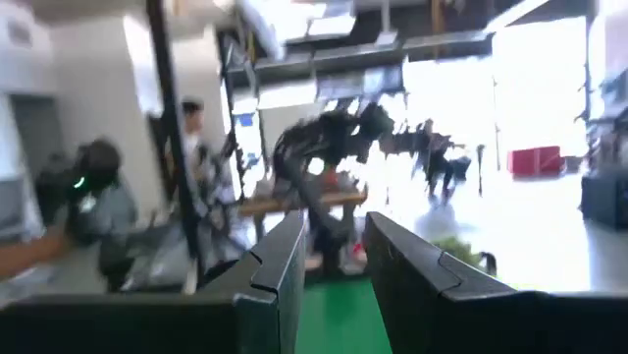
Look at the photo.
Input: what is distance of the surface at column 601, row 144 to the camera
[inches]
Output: 92.2
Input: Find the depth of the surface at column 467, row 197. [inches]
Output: 128.5
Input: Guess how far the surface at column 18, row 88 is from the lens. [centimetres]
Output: 260.3
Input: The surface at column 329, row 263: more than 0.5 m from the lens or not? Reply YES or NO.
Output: YES
